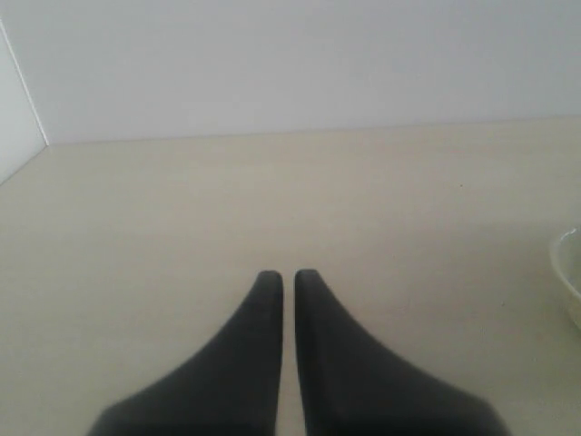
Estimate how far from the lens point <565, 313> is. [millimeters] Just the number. 345
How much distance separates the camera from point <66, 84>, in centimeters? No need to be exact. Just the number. 65
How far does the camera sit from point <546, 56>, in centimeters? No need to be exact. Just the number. 60
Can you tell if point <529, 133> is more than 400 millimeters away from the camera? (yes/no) yes
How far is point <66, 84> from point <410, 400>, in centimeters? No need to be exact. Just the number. 71
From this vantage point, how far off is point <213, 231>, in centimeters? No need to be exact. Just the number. 47
